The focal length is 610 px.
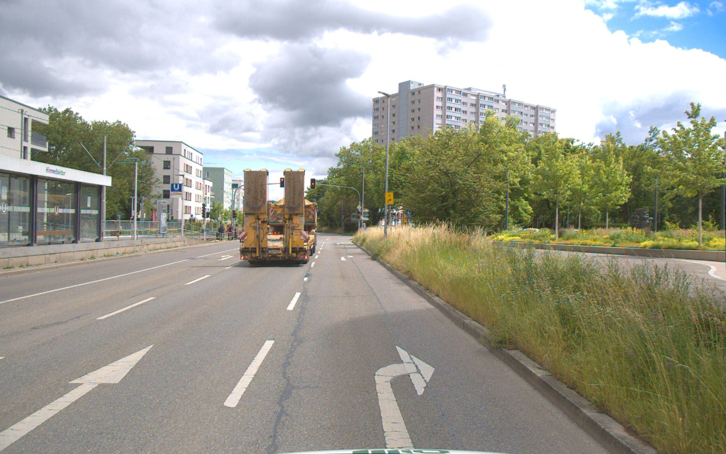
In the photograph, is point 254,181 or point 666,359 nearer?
point 666,359

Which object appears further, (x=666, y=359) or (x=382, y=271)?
(x=382, y=271)

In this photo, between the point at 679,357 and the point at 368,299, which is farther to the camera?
the point at 368,299

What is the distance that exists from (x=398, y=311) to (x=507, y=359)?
13.5 ft

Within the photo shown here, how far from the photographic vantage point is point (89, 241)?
92.2ft

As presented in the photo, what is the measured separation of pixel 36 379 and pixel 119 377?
2.63ft

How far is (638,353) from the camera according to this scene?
15.5 ft

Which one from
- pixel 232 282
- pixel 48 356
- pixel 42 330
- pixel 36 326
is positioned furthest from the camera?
pixel 232 282

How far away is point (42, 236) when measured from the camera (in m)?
21.5

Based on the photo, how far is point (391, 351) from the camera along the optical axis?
24.6 feet

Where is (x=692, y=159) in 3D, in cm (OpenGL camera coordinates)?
(1407, 262, -2652)

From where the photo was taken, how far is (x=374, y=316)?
10.4 meters

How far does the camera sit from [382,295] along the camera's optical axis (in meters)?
13.6

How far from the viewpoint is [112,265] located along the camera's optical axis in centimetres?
2405

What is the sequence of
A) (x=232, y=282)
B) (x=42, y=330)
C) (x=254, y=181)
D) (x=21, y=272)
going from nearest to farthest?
(x=42, y=330) → (x=232, y=282) → (x=21, y=272) → (x=254, y=181)

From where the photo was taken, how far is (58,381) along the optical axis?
19.6 feet

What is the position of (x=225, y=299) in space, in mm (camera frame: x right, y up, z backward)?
(-3040, -1523, -12907)

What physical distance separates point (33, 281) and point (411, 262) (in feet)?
34.6

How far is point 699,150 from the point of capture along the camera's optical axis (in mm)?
25479

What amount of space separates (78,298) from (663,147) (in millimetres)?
24585

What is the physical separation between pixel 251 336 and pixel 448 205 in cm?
2508

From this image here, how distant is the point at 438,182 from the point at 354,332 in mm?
25380

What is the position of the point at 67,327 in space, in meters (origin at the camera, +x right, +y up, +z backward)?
(-4.57, -1.50, -9.24)
